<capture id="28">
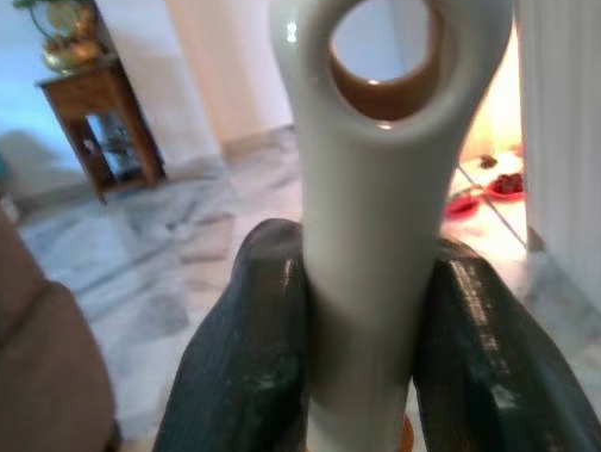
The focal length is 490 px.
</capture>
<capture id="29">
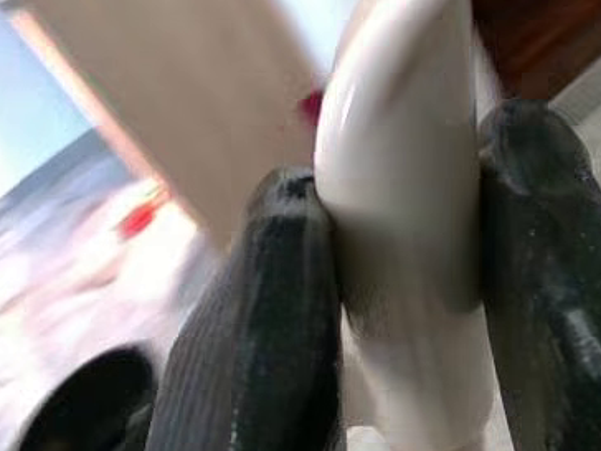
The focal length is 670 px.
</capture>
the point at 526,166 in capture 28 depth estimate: 1240 mm
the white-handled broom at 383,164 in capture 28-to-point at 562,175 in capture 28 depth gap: 990 mm
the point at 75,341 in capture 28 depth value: 977 mm
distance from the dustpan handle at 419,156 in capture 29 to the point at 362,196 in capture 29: 8 mm
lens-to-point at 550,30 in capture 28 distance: 945 mm
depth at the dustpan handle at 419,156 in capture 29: 74 mm
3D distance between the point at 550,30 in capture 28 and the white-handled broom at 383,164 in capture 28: 1086 mm
